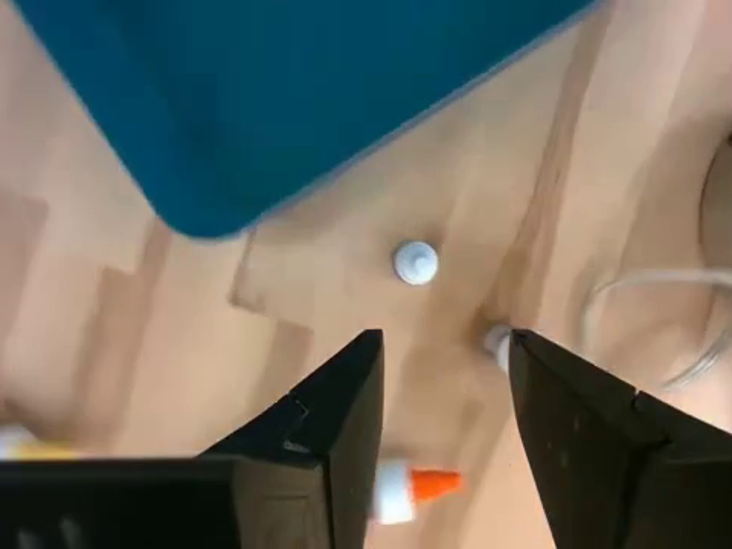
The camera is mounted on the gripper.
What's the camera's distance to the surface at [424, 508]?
9.6 inches.
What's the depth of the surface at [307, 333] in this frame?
9.4 inches.
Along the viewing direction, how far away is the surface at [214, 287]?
9.4 inches.
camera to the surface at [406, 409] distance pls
9.5 inches.
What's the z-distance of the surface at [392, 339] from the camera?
9.4 inches.
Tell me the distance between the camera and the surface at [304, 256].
9.3 inches.
